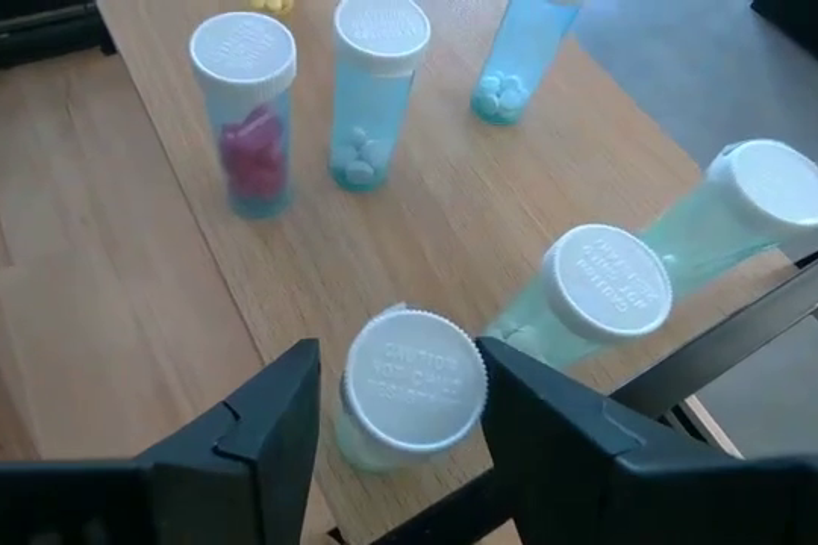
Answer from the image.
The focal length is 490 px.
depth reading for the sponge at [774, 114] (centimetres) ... Sponge not found.
depth at the pink-filled bottle (centimetres) ... 12.6
the white cap at [412, 379] width (centimetres) ... 2.6
